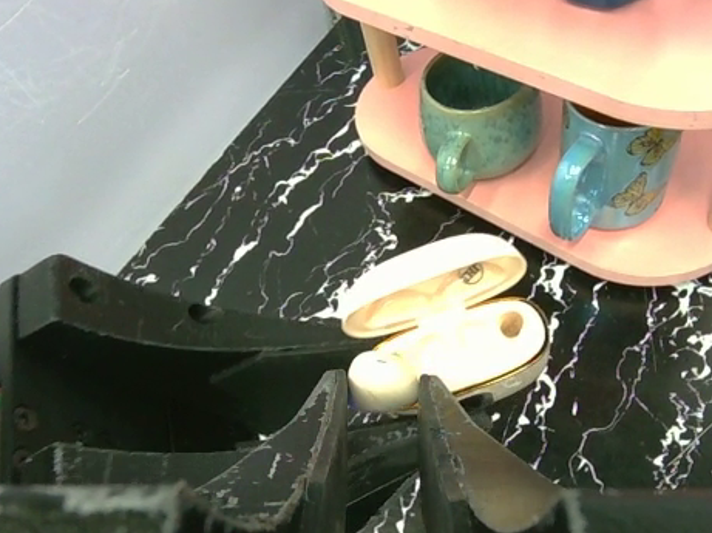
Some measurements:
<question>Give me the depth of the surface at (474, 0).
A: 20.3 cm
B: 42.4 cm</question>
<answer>B</answer>
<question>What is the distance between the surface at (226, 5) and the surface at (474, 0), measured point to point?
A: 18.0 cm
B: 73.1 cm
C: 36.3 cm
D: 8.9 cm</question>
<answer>C</answer>
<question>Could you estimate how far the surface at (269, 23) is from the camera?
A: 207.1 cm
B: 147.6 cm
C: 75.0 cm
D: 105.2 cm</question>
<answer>C</answer>
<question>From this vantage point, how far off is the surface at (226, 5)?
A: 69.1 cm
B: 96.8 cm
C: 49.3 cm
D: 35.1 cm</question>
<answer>A</answer>
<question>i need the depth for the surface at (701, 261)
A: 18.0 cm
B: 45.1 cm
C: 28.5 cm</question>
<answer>B</answer>
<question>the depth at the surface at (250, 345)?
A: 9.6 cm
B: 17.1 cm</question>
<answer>B</answer>
